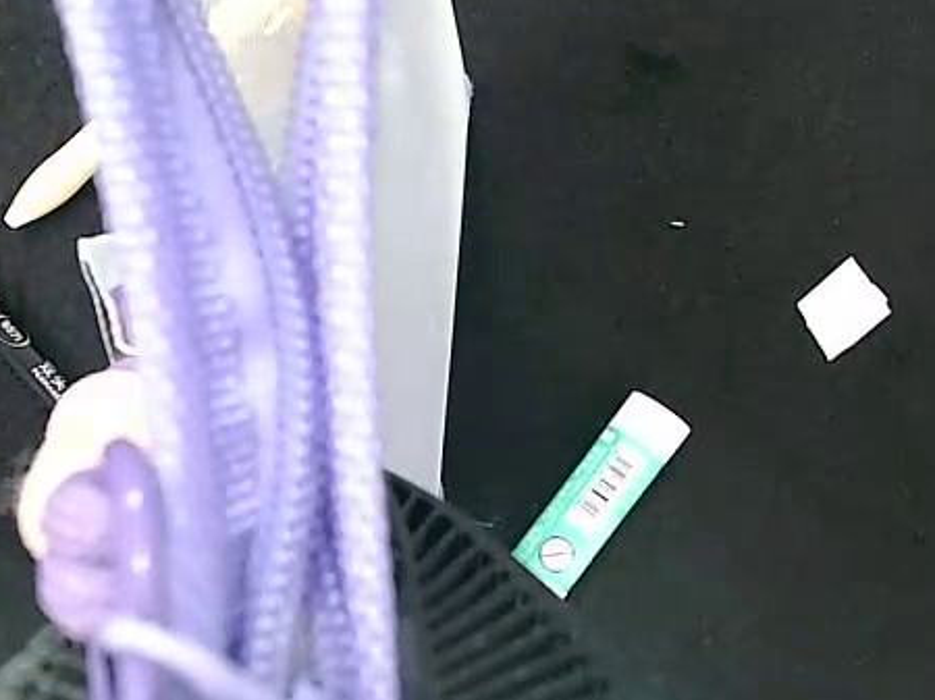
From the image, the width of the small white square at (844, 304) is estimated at 0.024 meters.
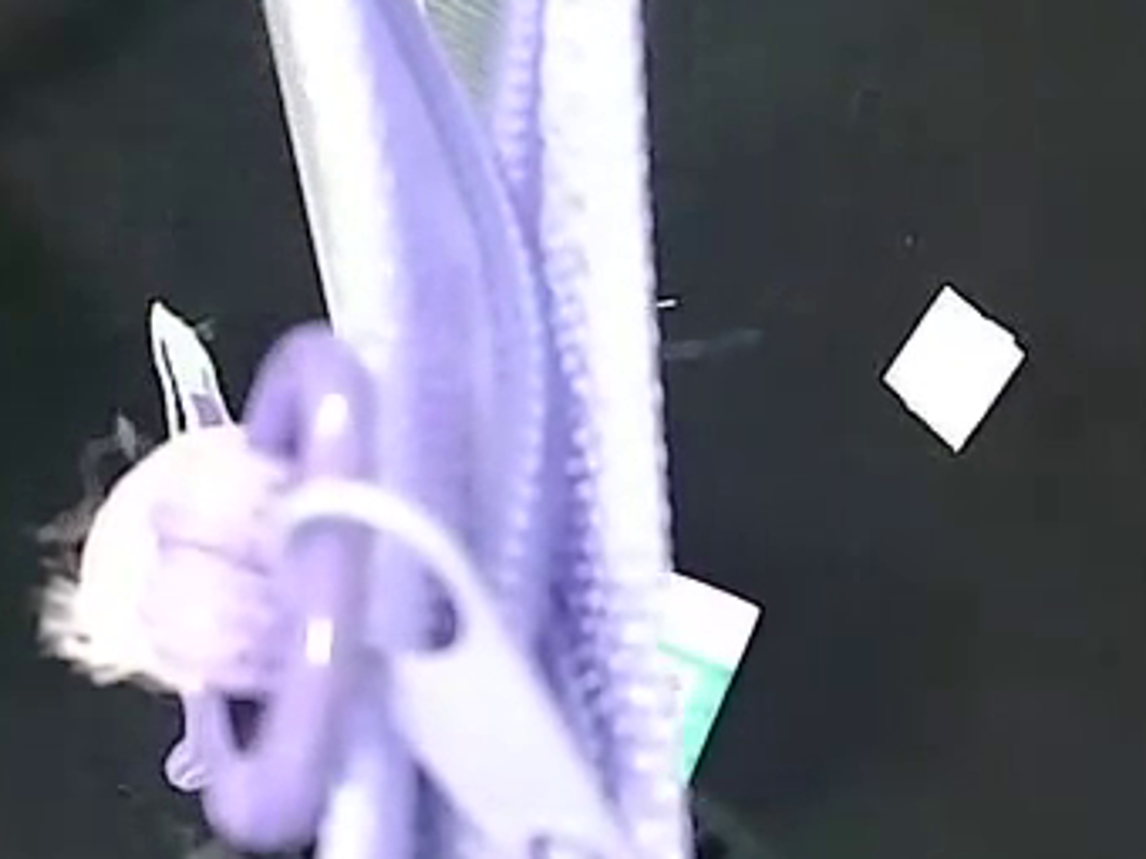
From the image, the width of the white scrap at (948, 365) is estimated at 0.022 meters.
